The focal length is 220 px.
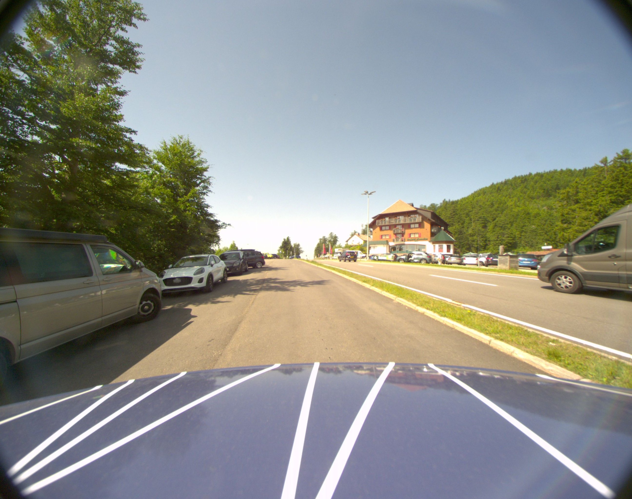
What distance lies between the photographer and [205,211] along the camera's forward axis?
16709mm

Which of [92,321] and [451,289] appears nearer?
[92,321]

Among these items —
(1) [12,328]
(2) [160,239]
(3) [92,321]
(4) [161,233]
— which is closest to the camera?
(1) [12,328]

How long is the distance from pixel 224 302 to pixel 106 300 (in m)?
3.43

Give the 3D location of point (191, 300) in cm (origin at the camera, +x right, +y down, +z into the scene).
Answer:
(-461, 176, 815)

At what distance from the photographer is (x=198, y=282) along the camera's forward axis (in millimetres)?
8142

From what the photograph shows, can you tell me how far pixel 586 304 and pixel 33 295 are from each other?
453 inches

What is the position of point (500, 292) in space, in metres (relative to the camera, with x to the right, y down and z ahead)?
(6.34, 1.40, 7.67)

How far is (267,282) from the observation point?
1113 cm

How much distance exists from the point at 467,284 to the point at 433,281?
4.41 feet

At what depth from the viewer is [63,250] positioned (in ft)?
11.6

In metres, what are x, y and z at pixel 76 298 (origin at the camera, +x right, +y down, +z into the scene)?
(-3.84, 0.74, 3.53)

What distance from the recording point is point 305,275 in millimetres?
14292

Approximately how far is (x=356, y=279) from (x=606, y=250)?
7867 millimetres

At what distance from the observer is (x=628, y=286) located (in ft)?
17.8

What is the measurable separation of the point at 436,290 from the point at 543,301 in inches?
111

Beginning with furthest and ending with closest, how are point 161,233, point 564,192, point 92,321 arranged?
1. point 564,192
2. point 161,233
3. point 92,321

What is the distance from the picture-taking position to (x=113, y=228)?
7888 millimetres

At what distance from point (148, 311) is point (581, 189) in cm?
7578

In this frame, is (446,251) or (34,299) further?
(446,251)

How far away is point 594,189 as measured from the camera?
4697cm

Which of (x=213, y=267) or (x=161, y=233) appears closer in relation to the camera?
(x=213, y=267)

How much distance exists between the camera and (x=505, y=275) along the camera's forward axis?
1202 centimetres
